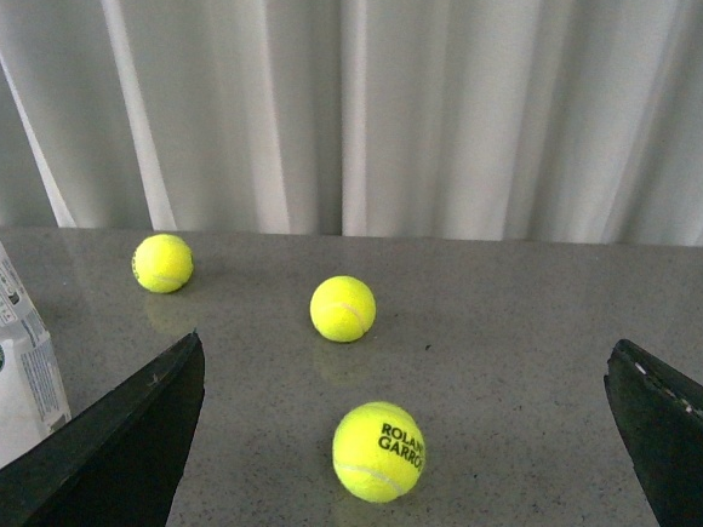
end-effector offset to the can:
left 23.0 centimeters / down 18.0 centimeters / forward 14.0 centimeters
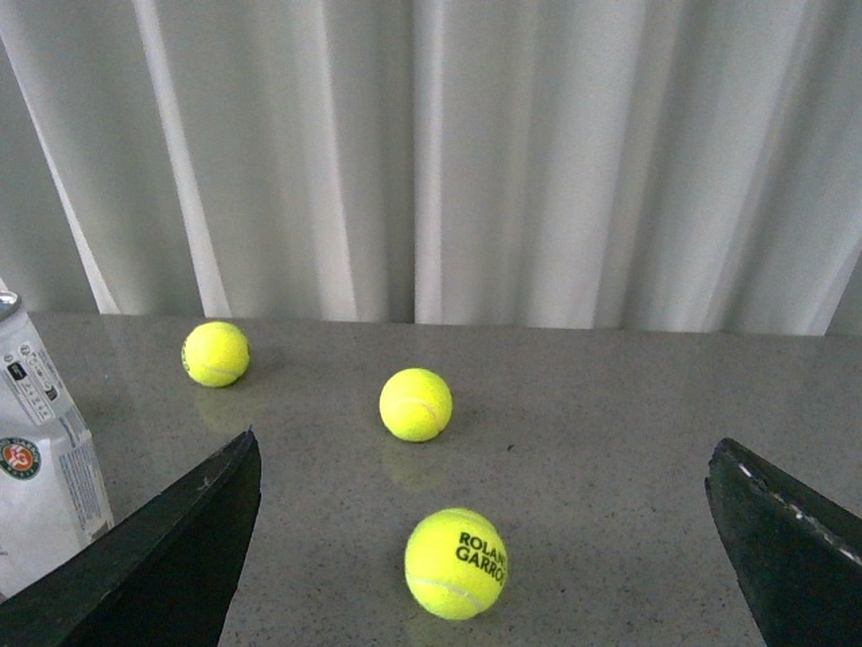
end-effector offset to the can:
left 23.0 centimeters / down 17.9 centimeters / forward 14.1 centimeters
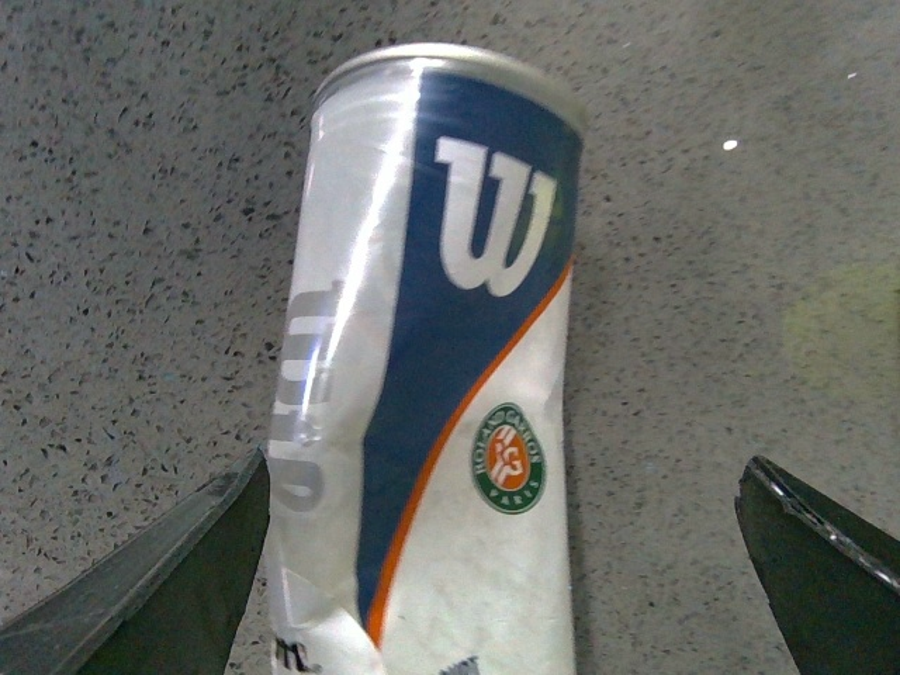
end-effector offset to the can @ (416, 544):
left 1.5 centimeters / down 2.3 centimeters / forward 0.3 centimeters
